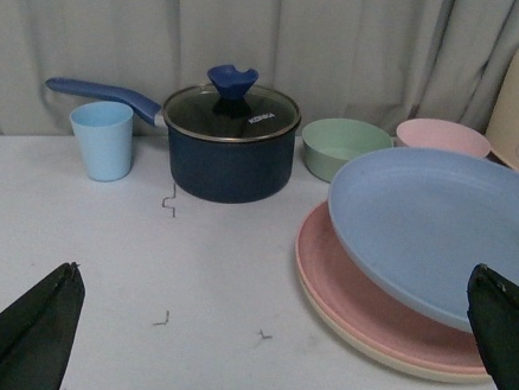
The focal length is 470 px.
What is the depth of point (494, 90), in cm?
67.5
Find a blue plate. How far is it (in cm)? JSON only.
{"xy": [418, 215], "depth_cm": 45.7}
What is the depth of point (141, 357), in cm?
38.2
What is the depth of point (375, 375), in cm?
36.9
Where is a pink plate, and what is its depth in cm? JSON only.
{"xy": [382, 327], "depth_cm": 39.9}
